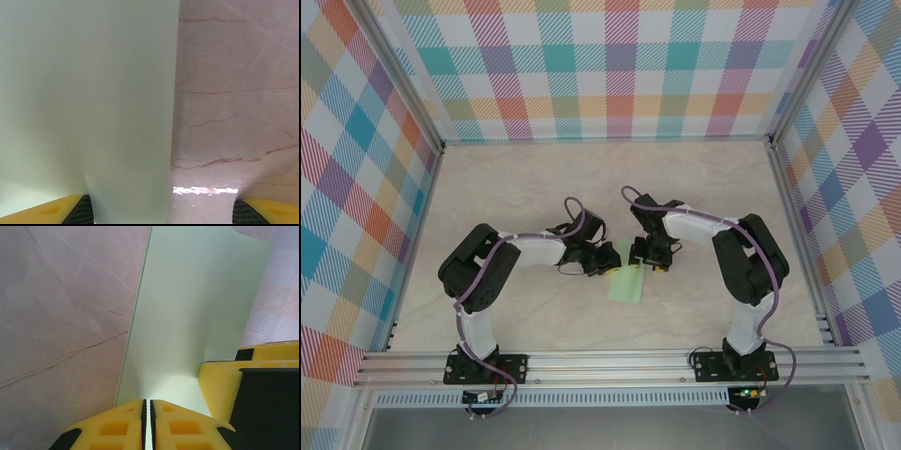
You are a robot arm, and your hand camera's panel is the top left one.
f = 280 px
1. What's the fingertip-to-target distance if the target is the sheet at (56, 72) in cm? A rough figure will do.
~5 cm
